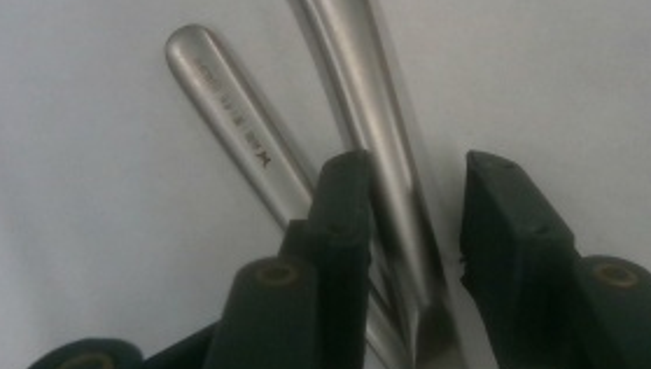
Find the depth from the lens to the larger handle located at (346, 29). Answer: 11.4 cm
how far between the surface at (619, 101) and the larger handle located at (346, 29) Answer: 6.5 cm
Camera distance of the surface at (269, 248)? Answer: 11.9 cm
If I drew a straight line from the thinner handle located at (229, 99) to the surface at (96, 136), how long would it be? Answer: 3.3 cm
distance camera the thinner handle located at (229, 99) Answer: 11.9 cm
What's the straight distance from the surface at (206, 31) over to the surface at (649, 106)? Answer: 10.4 cm
